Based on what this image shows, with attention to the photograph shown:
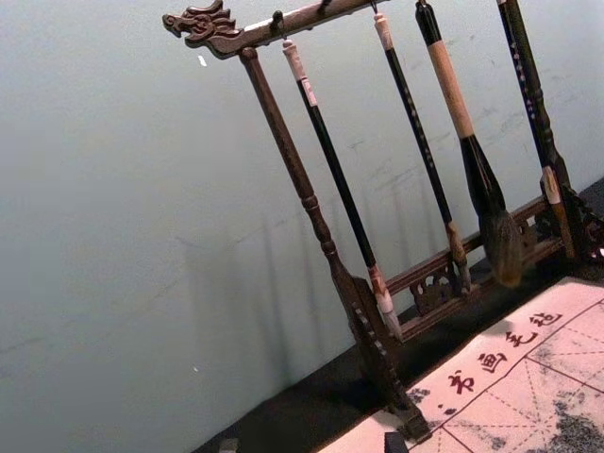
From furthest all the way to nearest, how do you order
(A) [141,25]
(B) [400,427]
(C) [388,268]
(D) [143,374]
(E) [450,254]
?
1. (C) [388,268]
2. (D) [143,374]
3. (A) [141,25]
4. (E) [450,254]
5. (B) [400,427]

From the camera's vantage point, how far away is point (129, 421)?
365mm

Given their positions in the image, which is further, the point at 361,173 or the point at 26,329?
the point at 361,173

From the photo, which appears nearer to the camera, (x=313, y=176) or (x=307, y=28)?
(x=307, y=28)

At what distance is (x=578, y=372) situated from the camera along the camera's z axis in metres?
0.21

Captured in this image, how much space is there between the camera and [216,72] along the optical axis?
13.88 inches

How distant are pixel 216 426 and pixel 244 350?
8.5 cm

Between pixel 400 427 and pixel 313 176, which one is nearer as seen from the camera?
pixel 400 427

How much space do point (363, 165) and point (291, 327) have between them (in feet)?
0.64

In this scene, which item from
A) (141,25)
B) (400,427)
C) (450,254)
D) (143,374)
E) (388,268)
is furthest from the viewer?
(388,268)

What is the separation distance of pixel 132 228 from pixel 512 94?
477 mm

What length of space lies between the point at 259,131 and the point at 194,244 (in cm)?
13.0

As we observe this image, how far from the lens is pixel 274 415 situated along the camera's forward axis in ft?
0.96

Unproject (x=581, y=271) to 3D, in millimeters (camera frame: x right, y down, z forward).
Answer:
(208, 38, 274)

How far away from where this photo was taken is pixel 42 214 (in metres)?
0.32

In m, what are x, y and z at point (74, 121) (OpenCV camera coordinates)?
(-0.199, -0.086, 0.320)

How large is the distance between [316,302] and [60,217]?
262 millimetres

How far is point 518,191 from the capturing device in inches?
19.23

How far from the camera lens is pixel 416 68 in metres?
0.42

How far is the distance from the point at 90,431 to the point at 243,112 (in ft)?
1.12

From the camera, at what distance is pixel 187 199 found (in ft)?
1.18

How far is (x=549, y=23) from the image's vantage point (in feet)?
1.57

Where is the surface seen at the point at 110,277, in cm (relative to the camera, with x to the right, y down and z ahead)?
(-18.0, 5.3, 34.6)
